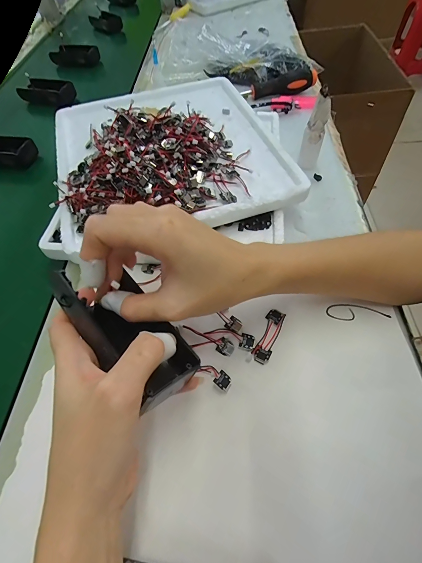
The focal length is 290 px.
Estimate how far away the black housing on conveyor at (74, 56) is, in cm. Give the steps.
Endpoints: (48, 55), (100, 55)
True span ~ 11.6 cm
Span in pixels = 100 - 48 = 52 px
Distance = focal length * true span / span in pixels = 290 * 11.6 / 52 = 64.7 cm
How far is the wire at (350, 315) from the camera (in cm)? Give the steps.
Endpoints: (326, 314), (390, 315)
True span ~ 5.7 cm
Span in pixels = sqrt((390 - 326)**2 + (315 - 314)**2) = 64 px
Distance = focal length * true span / span in pixels = 290 * 5.7 / 64 = 25.8 cm
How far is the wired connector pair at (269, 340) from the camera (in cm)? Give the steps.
Endpoints: (278, 311), (257, 362)
True span ~ 4.7 cm
Span in pixels = sqrt((278 - 257)**2 + (362 - 311)**2) = 55 px
Distance = focal length * true span / span in pixels = 290 * 4.7 / 55 = 24.8 cm
